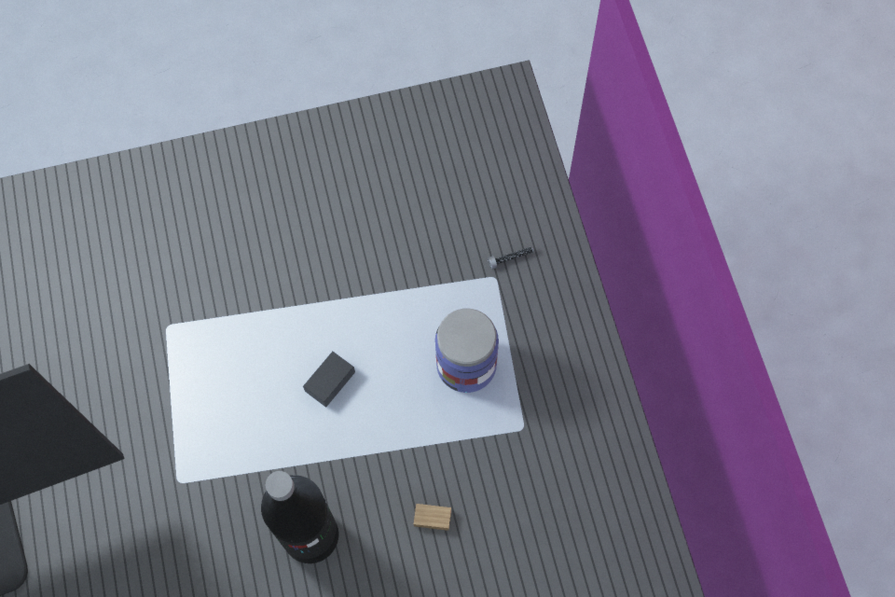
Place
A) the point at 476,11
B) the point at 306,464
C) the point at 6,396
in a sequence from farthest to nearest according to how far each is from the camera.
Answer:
the point at 476,11
the point at 306,464
the point at 6,396

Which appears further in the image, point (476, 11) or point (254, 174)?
point (476, 11)

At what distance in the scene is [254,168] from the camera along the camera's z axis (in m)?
1.814

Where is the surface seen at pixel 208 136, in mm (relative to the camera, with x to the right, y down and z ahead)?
(-368, -249, 1835)

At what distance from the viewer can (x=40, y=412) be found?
1.299 m

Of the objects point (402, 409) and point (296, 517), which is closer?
point (296, 517)

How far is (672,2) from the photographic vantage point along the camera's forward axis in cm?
301.1

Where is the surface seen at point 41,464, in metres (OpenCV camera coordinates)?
(-0.490, 0.200, 1.436)

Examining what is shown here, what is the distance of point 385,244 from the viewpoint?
176.4 cm

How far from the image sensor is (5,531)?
5.253ft

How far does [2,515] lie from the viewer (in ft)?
5.280

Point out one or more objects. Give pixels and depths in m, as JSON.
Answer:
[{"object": "box", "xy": [329, 379], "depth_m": 1.659}, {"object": "bolt", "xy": [508, 256], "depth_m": 1.740}]

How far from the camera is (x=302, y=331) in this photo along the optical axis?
5.622ft

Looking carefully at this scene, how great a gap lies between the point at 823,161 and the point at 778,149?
108 millimetres

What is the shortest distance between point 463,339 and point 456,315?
34 millimetres

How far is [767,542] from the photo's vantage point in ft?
5.277

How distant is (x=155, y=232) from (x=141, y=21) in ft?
4.629

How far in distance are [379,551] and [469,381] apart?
25.8 centimetres
